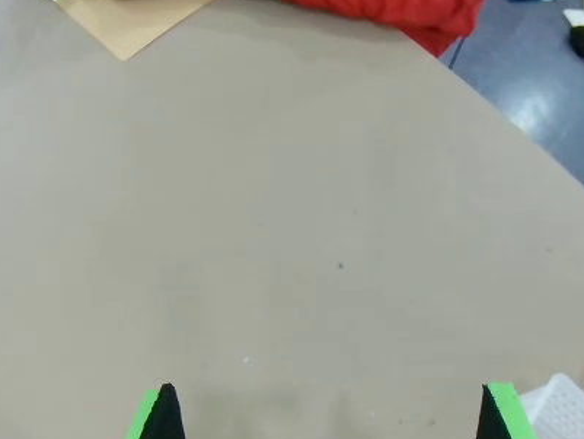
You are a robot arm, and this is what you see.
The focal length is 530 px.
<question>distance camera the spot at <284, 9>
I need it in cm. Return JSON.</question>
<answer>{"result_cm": 55.3}</answer>
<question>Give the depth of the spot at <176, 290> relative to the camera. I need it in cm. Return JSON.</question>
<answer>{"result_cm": 42.8}</answer>
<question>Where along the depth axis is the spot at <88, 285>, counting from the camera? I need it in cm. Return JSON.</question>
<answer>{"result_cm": 42.2}</answer>
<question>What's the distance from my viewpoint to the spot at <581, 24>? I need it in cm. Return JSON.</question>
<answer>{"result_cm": 187.6}</answer>
